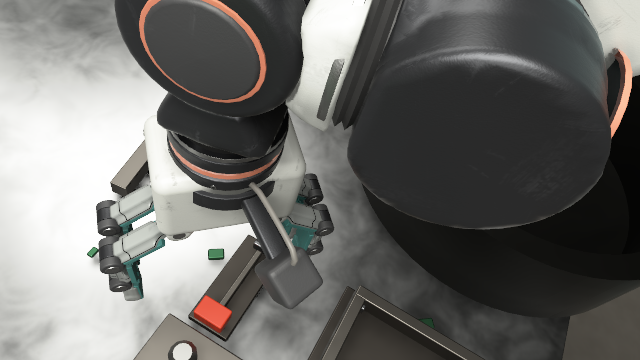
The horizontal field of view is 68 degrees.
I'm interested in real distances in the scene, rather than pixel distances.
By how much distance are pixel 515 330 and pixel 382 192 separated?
0.502 m

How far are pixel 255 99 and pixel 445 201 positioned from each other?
0.275 ft

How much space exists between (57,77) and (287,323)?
1.541 ft

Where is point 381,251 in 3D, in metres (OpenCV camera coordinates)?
(0.081, 0.094, 0.622)

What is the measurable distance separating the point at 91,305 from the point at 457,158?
1.555 ft

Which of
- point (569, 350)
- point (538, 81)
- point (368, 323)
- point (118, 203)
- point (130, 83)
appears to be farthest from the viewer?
point (569, 350)

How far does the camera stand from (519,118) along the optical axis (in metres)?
0.145

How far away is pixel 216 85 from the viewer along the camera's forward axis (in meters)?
0.176

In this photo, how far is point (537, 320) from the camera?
615mm

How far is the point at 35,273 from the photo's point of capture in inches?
20.25

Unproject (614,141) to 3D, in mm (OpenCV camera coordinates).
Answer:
(476, -62, 764)

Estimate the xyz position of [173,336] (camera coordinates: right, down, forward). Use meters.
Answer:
(-0.149, 0.159, 0.481)

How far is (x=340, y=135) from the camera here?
0.718 metres

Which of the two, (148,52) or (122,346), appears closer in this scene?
(148,52)

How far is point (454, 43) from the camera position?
0.138 meters

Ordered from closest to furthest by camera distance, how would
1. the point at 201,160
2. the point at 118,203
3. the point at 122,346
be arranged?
the point at 201,160 → the point at 118,203 → the point at 122,346

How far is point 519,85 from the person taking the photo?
0.444 ft

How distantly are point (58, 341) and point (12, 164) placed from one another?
23.4cm

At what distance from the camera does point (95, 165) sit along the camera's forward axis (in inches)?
23.69

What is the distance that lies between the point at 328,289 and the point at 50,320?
30.3 cm

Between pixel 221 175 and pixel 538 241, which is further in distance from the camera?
pixel 538 241

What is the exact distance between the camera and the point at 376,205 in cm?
63.1

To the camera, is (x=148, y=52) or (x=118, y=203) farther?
(x=118, y=203)
